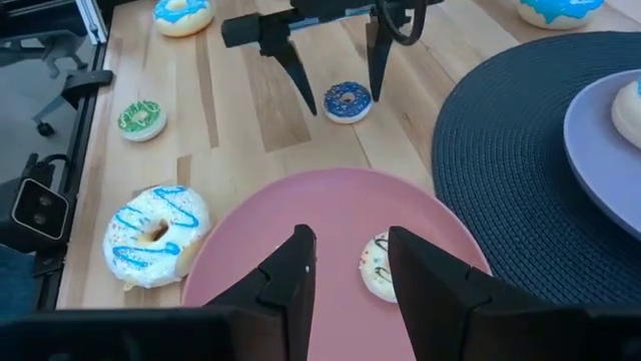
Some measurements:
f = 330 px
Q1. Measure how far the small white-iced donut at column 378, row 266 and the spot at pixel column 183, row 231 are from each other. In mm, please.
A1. 143

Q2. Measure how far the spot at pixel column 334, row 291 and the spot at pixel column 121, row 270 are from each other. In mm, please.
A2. 151

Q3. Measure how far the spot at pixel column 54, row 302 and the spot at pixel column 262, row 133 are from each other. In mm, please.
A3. 219

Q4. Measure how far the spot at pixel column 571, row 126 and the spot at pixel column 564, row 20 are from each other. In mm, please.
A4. 174

